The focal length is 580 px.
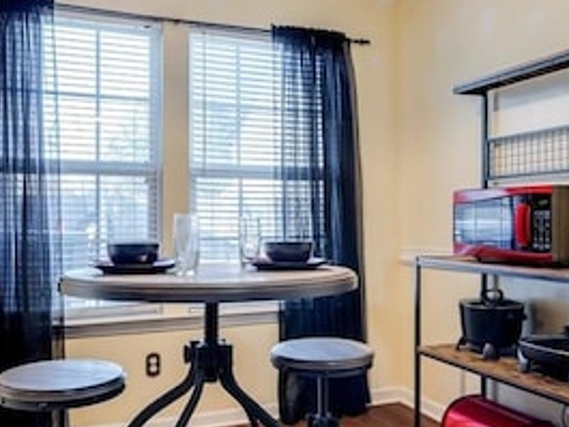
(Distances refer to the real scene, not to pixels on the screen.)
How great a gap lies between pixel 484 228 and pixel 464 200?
7.2 inches

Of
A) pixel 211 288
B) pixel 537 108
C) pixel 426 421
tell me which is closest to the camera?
pixel 211 288

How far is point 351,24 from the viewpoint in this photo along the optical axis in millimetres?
3507

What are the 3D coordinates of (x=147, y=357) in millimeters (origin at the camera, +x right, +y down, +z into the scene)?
(-711, 744, 2955)

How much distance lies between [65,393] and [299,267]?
31.0 inches

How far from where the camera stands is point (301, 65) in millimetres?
3279

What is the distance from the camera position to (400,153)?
141 inches

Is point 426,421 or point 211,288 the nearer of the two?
point 211,288

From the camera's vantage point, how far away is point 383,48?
3.60 m

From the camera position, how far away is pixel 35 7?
2.74 metres

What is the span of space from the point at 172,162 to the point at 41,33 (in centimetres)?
87

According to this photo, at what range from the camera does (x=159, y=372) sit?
2.96 m

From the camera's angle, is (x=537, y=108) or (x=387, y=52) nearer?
(x=537, y=108)

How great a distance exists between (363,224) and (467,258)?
994 mm

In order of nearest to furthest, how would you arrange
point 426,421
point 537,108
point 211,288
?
1. point 211,288
2. point 537,108
3. point 426,421

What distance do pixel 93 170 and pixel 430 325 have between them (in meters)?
2.00

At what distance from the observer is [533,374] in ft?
7.18

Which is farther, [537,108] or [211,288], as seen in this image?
[537,108]

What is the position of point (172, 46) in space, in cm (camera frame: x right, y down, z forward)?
(-60, -89, 308)

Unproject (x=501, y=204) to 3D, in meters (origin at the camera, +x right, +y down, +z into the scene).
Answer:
(0.86, -0.03, 2.30)

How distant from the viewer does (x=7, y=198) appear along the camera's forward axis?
8.61ft

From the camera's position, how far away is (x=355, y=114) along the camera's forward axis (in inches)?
134

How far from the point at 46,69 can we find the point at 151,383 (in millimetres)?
1636
